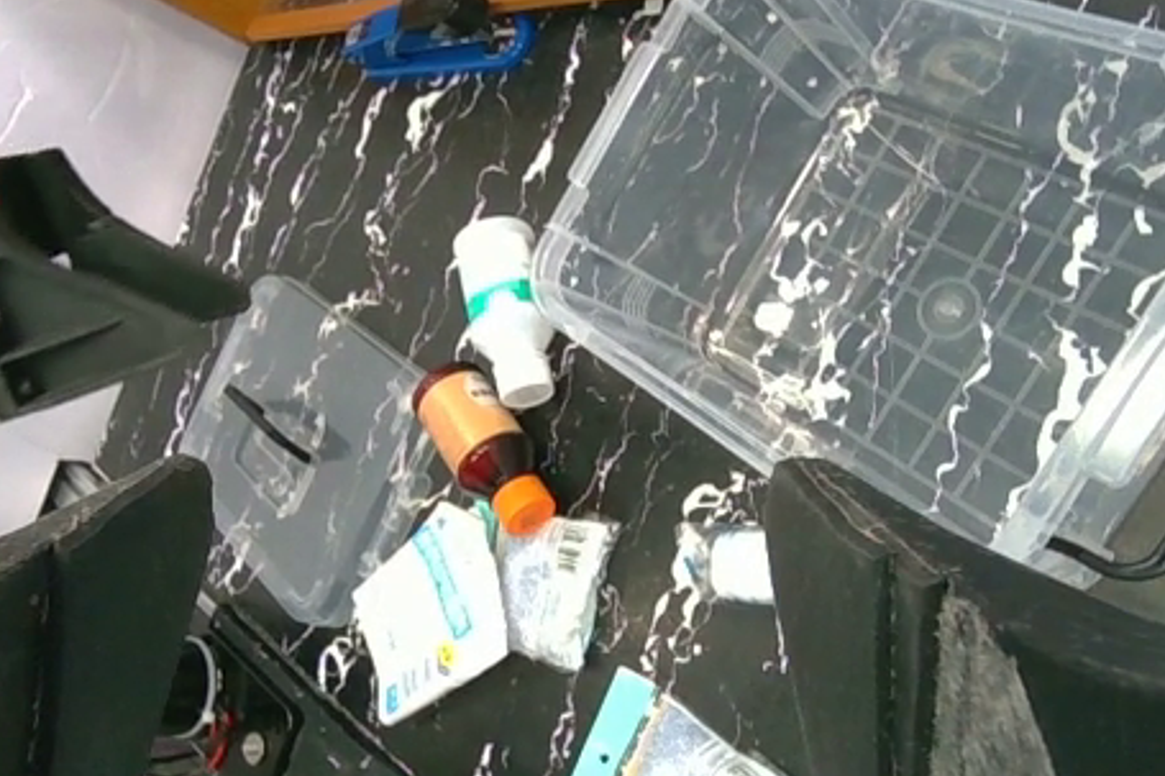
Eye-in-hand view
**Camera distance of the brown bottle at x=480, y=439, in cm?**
51.2 cm or so.

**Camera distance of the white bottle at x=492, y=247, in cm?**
54.1 cm or so.

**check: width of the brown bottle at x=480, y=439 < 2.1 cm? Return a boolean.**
false

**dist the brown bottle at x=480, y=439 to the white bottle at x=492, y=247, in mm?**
Around 105 mm, point to point.

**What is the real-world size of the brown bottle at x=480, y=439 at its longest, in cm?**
10.2 cm, roughly.

